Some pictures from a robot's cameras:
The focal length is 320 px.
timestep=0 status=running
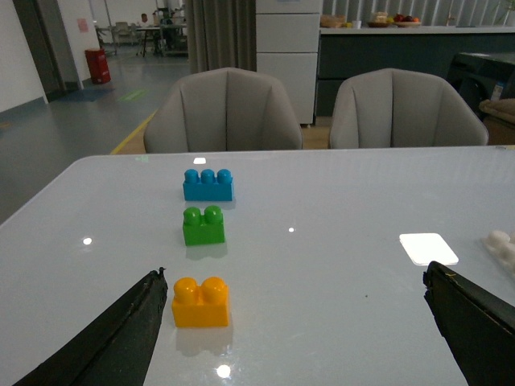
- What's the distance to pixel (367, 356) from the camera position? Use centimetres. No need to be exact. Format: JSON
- {"answer_cm": 35}
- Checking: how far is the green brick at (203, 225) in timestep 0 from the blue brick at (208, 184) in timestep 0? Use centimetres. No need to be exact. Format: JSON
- {"answer_cm": 14}
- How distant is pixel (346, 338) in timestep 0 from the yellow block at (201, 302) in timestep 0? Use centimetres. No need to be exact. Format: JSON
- {"answer_cm": 17}
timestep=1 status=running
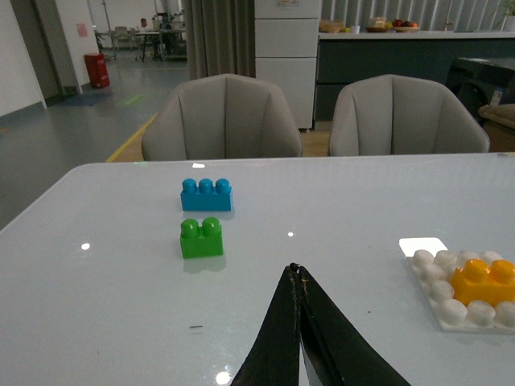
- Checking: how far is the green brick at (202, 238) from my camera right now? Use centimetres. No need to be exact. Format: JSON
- {"answer_cm": 49}
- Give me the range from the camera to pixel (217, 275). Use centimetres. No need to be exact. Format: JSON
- {"answer_cm": 48}
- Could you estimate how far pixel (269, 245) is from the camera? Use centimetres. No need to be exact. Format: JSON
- {"answer_cm": 54}
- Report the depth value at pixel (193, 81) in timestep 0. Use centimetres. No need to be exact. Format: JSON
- {"answer_cm": 101}
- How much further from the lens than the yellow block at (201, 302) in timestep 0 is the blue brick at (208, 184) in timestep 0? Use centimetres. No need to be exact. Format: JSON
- {"answer_cm": 25}
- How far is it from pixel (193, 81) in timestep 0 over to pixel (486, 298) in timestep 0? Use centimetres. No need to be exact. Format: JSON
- {"answer_cm": 104}
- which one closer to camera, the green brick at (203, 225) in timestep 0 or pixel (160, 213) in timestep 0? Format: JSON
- {"answer": "green brick at (203, 225) in timestep 0"}
